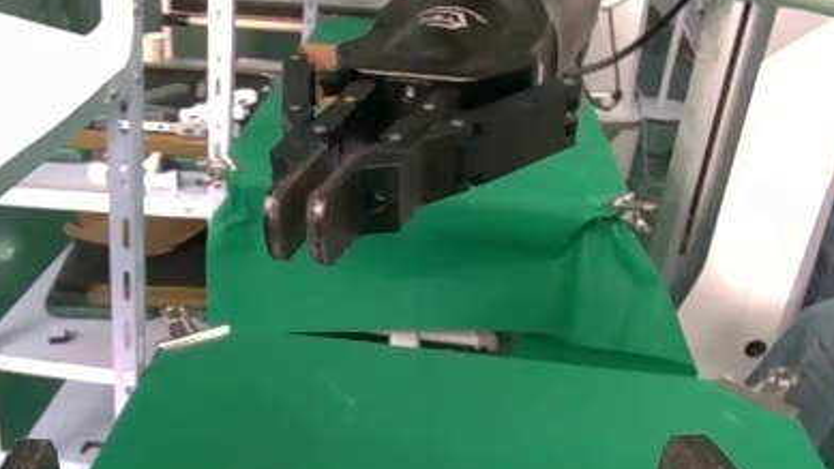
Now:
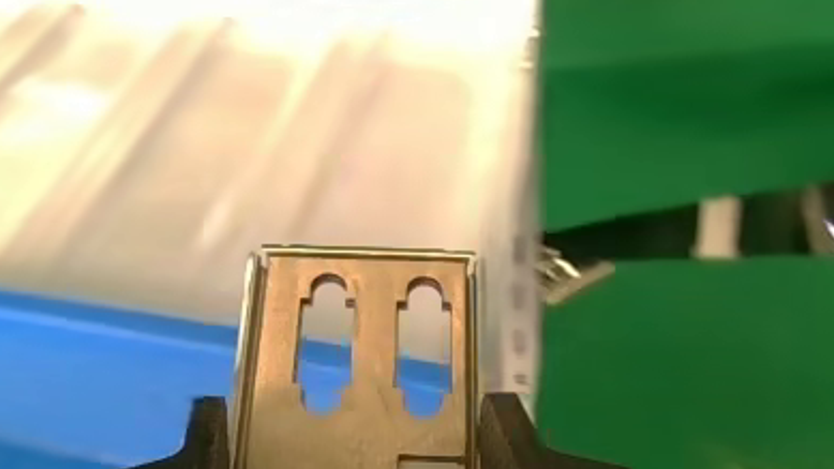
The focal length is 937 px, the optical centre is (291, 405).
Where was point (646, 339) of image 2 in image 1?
[237, 387]
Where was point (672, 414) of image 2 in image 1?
[234, 447]
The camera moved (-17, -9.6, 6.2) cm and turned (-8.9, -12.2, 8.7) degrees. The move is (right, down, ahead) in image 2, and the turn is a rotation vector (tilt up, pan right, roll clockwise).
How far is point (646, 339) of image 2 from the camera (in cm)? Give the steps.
In image 1: (237, 387)
Lens distortion: small
Corrected for the turn = (237, 387) rotated by (8.9, 12.2, -8.7) degrees = (425, 232)
Disparity in x = 425 − 646 = -221 px
Pixels from centre = 425 − 291 = 134 px
Depth = (focal length × move right − pixels from centre × move ahead) ÷ disparity = (937 × (-17) − 134 × 6.2) ÷ (-221) = (-15929 − 830.8) ÷ (-221) = -16759.8 ÷ (-221) = 75.8 cm
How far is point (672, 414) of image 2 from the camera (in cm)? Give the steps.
In image 1: (234, 447)
Lens distortion: small
Corrected for the turn = (234, 447) rotated by (8.9, 12.2, -8.7) degrees = (430, 294)
Disparity in x = 430 − 672 = -242 px
Pixels from centre = 430 − 291 = 139 px
Depth = (focal length × move right − pixels from centre × move ahead) ÷ disparity = (937 × (-17) − 139 × 6.2) ÷ (-242) = (-15929 − 861.8) ÷ (-242) = -16790.8 ÷ (-242) = 69.4 cm
